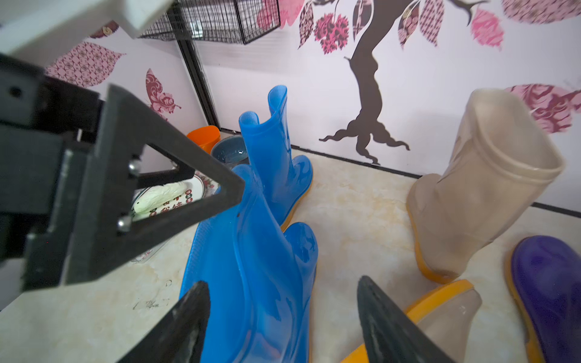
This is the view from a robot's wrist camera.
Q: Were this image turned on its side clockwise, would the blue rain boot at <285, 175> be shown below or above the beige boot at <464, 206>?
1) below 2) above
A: 2
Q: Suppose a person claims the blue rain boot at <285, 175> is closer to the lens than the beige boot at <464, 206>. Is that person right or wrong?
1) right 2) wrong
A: 2
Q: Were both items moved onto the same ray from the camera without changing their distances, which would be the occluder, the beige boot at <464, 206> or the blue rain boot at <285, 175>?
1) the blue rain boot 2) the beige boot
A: 2
